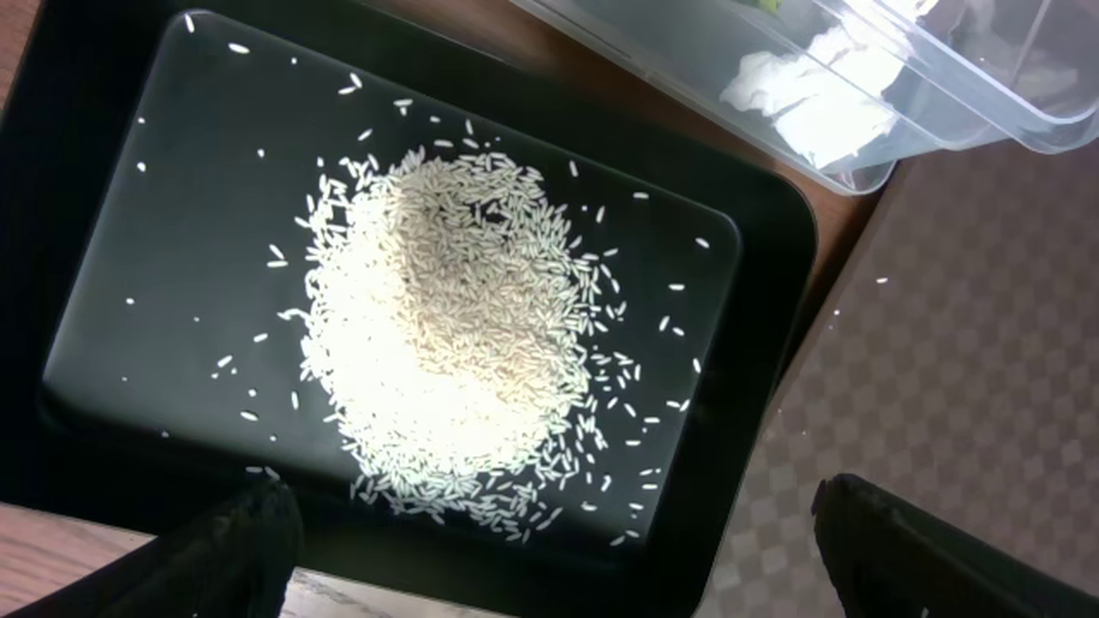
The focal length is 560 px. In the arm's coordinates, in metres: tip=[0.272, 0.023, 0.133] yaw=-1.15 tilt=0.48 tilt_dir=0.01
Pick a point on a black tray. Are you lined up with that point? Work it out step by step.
Black tray: at (74, 478)
Where the gripper would land: (483, 385)
Error right in the picture ≈ -0.143 m
Error up in the picture ≈ -0.028 m
Picture right, in the arm's axes = (cos(yaw), sin(yaw)) = (cos(-1.15), sin(-1.15)) = (0.408, -0.913)
Picture up, in the arm's axes = (-sin(yaw), cos(yaw)) = (0.913, 0.408)
Move = error right × picture right + error up × picture up = -0.143 × (0.408, -0.913) + (-0.028) × (0.913, 0.408) = (-0.084, 0.119) m
Goal = tip + move = (0.272, 0.023) + (-0.084, 0.119) = (0.188, 0.142) m
Length of the move = √((-0.084)² + 0.119²) = 0.146 m
Lined up (within 0.02 m)? 0.146 ≥ 0.02, so no
